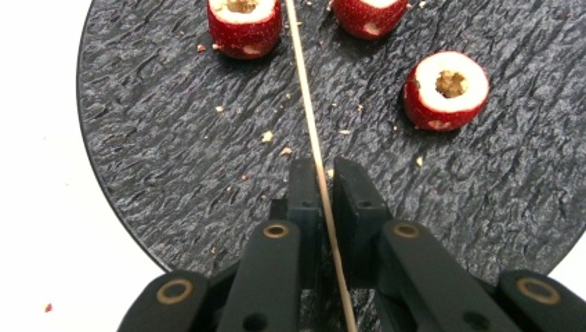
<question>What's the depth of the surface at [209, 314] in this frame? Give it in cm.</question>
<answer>5.6</answer>
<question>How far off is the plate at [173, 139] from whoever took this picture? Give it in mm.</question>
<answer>114</answer>
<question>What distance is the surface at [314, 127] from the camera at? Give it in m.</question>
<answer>0.123</answer>
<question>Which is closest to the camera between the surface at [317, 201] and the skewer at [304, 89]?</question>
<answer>surface at [317, 201]</answer>
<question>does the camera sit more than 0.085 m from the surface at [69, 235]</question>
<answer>yes</answer>
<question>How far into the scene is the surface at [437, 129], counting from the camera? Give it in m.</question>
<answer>0.115</answer>
